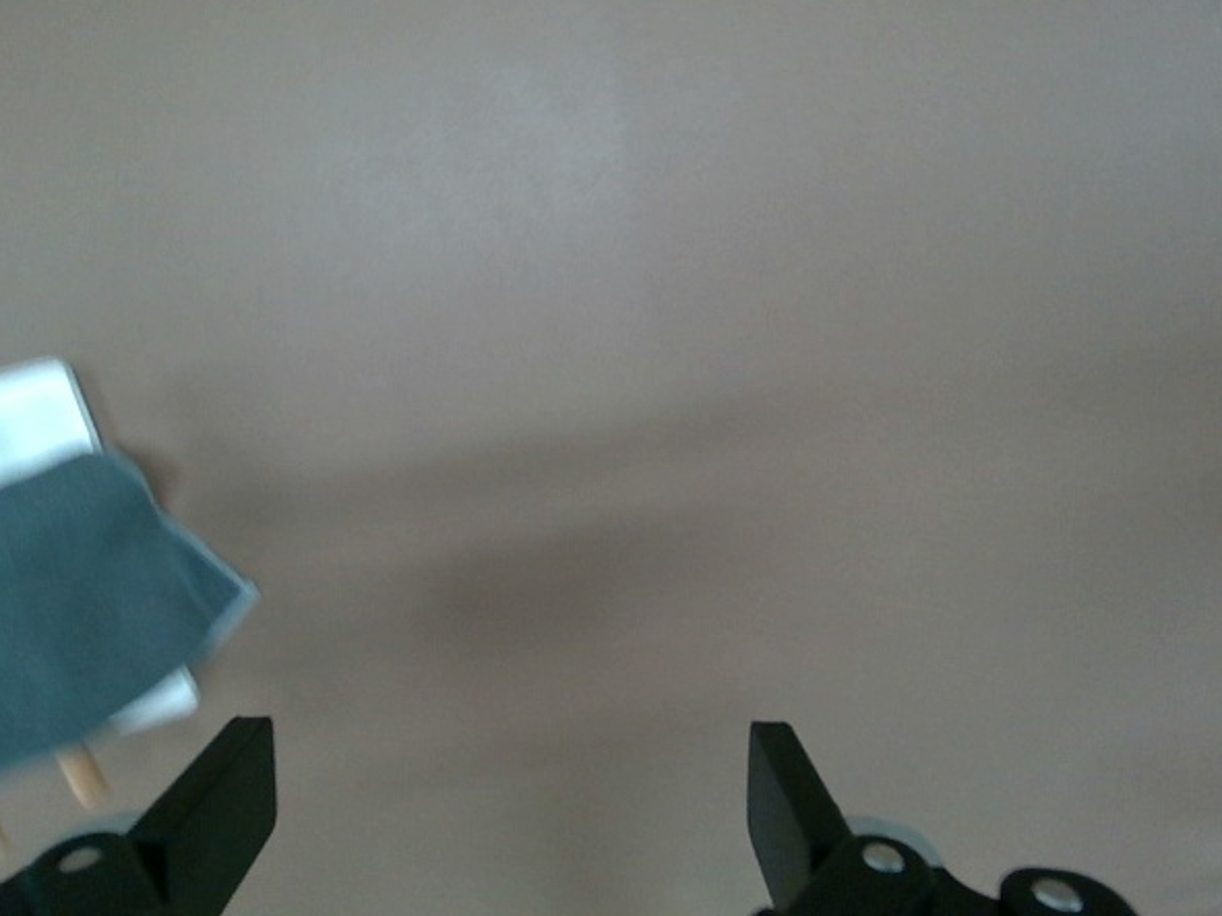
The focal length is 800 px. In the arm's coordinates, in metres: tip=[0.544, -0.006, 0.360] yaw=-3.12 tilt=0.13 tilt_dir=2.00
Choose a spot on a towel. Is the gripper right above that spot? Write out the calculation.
Towel: pixel (52, 596)
Going straight down, the gripper lands at: (521, 412)
Offset right in the picture ≈ -0.259 m
Offset up in the picture ≈ -0.077 m
Picture right, in the arm's axes = (cos(yaw), sin(yaw)) = (cos(-3.12), sin(-3.12)) = (-1.000, -0.022)
Picture up, in the arm's axes = (-sin(yaw), cos(yaw)) = (0.022, -1.000)
Move = offset right * picture right + offset up * picture up = -0.259 * (-1.000, -0.022) + (-0.077) * (0.022, -1.000) = (0.257, 0.083) m
Target = tip + move = (0.544, -0.006) + (0.257, 0.083) = (0.801, 0.077) m
Length of the move = sqrt(0.257^2 + 0.083^2) = 0.270 m
Lined up (within 0.02 m)? 0.270 >= 0.02, so no
